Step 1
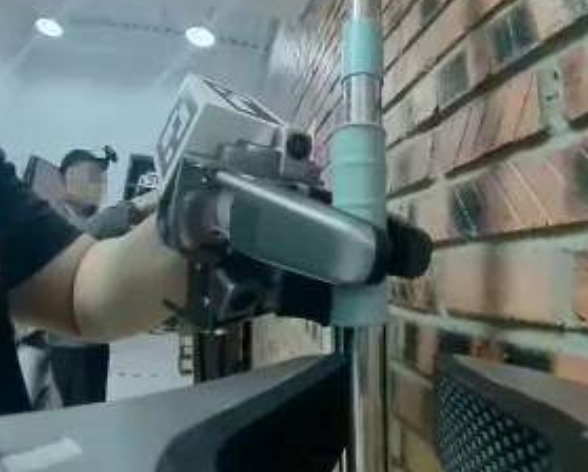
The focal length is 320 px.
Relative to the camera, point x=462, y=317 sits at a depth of 22.7 cm.
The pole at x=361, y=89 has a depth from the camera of 14.2 cm.
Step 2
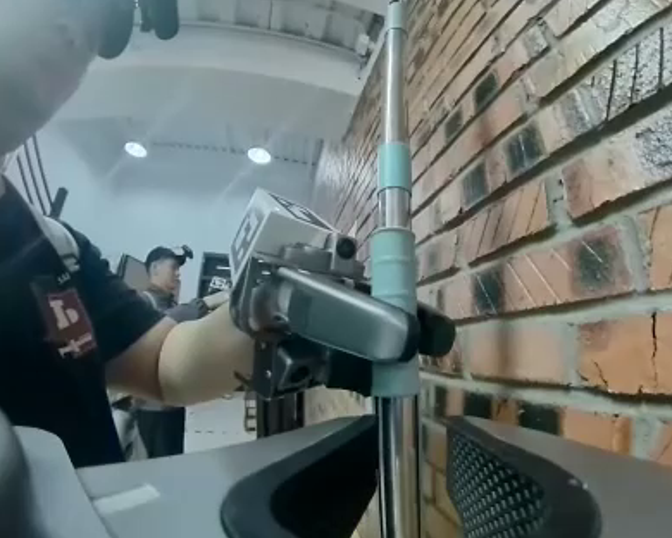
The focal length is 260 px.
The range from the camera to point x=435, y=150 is 36.9 cm.
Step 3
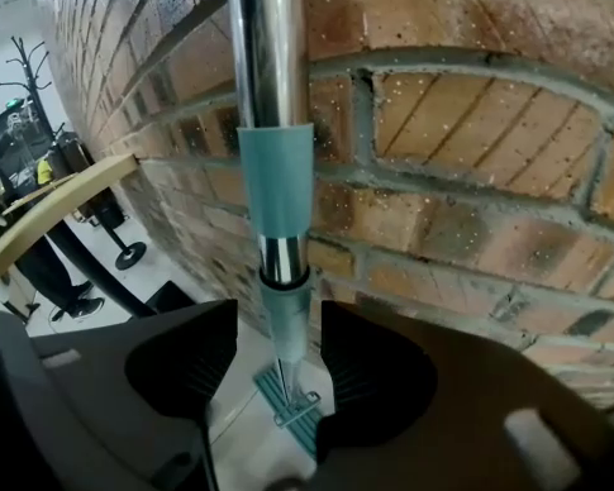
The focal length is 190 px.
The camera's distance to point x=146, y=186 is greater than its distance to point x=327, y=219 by 23.6 cm.
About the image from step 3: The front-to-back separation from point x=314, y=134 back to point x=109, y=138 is 23.0 cm.
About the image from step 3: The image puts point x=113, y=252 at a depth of 156.8 cm.
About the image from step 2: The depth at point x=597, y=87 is 11.2 cm.
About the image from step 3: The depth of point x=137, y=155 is 27.3 cm.
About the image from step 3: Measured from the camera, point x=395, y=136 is 8.2 cm away.
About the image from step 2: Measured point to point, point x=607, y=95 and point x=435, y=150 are 27.3 cm apart.
